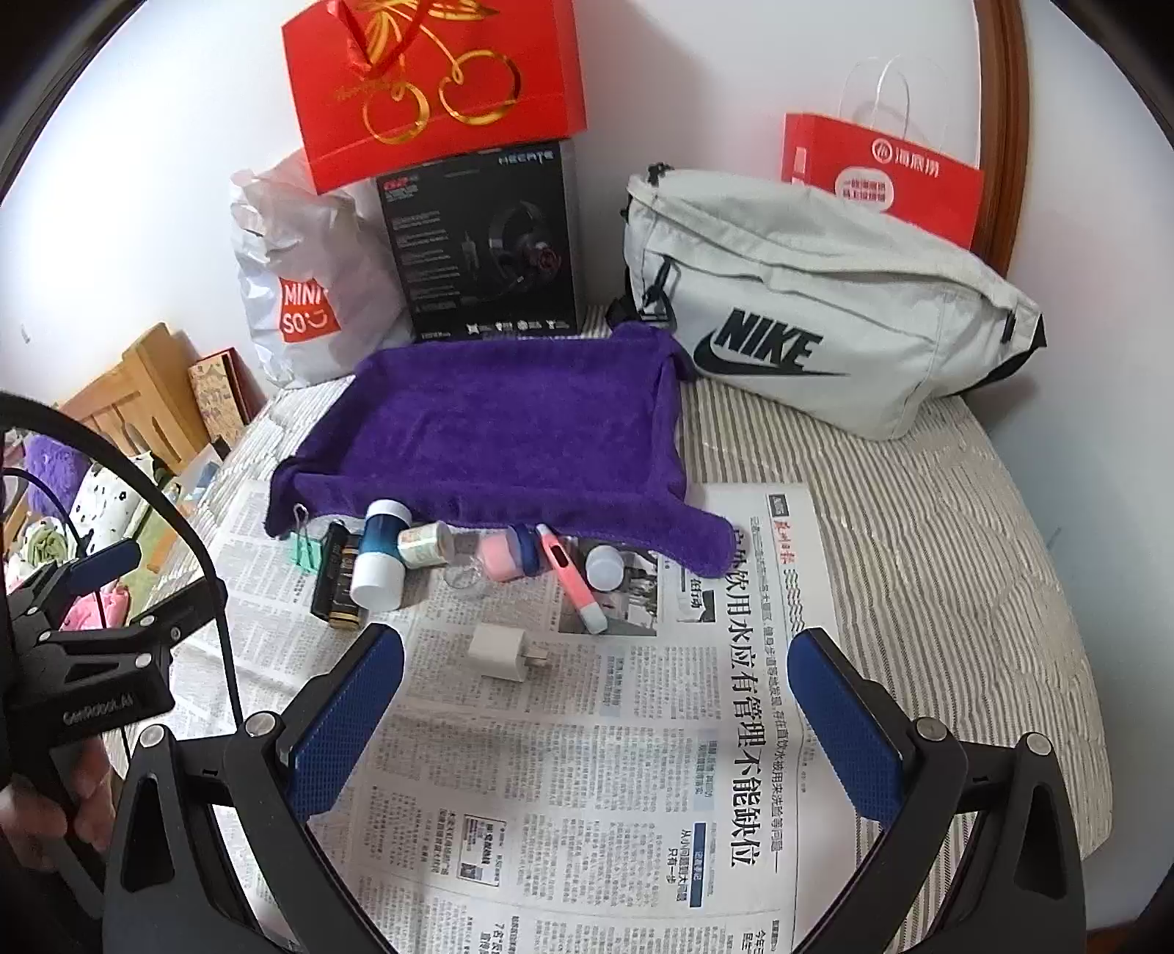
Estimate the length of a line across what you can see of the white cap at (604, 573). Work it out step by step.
Real span ≈ 2.9 cm
Edge pixels: (604, 545), (604, 592)
Apparent span = 592 − 545 = 47 px
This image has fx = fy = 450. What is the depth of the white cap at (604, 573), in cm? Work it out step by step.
Distance = focal length × real span ÷ apparent span = 450 × 2.9 ÷ 47 = 27.8 cm
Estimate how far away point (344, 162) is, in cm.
33.9
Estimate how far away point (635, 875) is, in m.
0.168
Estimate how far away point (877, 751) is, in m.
0.060
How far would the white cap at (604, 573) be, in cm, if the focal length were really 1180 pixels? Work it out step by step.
Distance = focal length × real span ÷ apparent span = 1180 × 2.9 ÷ 47 = 72.8 cm
